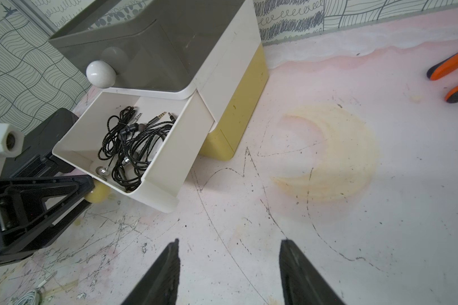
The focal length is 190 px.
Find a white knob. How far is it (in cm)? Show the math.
Position in the image: (100, 72)
Opposite edges: (93, 84), (108, 64)
Span in pixels = √((108 − 93)² + (84 − 64)²) = 25 px
Actual span ≈ 2.7 cm
Depth = focal length × actual span ÷ span in pixels = 190 × 2.7 ÷ 25 = 20.5 cm
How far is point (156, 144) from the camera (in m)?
0.272
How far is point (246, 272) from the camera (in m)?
0.220
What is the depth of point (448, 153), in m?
0.212
